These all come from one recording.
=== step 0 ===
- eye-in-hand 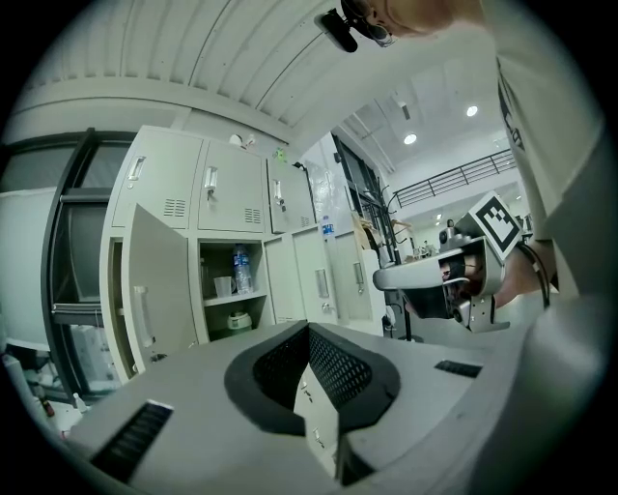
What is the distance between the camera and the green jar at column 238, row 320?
around 0.45 m

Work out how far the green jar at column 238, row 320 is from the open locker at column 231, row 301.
around 0.08 m

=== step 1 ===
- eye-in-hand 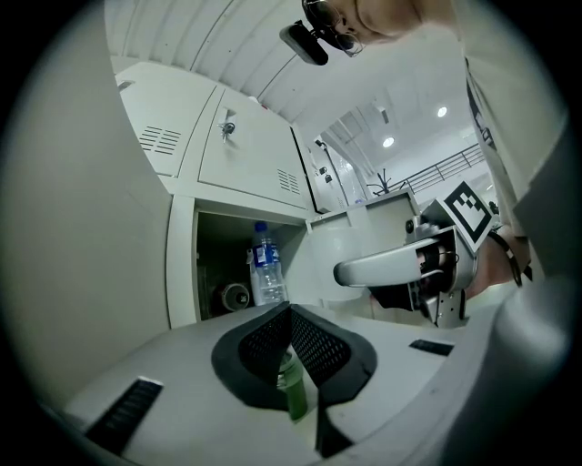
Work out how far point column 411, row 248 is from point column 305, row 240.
around 0.28 m

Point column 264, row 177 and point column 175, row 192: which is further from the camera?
point column 264, row 177

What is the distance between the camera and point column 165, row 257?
around 0.13 m

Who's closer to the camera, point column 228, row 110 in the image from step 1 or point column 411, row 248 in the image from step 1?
point column 411, row 248 in the image from step 1

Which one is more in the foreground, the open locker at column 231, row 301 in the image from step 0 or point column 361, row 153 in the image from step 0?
the open locker at column 231, row 301 in the image from step 0

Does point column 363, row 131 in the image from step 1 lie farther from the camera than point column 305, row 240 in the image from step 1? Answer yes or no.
yes

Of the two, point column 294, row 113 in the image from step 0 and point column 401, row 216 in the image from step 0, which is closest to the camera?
point column 294, row 113 in the image from step 0

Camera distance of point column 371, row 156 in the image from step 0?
around 4.56 m

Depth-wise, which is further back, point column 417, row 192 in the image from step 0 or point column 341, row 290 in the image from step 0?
point column 417, row 192 in the image from step 0

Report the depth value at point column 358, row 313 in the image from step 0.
around 0.62 m

